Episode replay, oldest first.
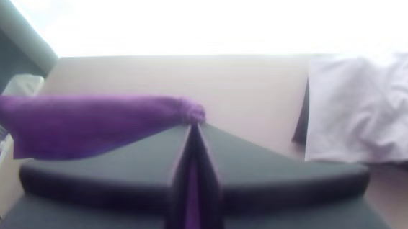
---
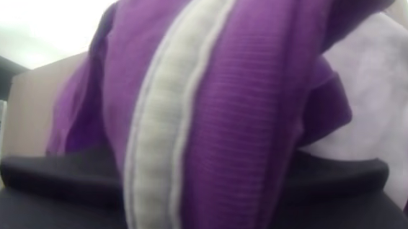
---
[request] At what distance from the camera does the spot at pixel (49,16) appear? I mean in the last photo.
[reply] 0.538 m, roughly.
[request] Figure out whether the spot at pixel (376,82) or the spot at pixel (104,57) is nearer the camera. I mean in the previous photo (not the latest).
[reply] Closer: the spot at pixel (376,82)
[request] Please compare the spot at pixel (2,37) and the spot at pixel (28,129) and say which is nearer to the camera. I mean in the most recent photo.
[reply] The spot at pixel (28,129).
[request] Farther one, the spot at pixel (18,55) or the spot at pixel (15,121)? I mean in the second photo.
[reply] The more distant is the spot at pixel (18,55).
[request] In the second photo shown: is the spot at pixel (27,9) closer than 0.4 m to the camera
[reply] No
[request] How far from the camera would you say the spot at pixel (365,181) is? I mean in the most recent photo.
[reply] 0.050 m, roughly.
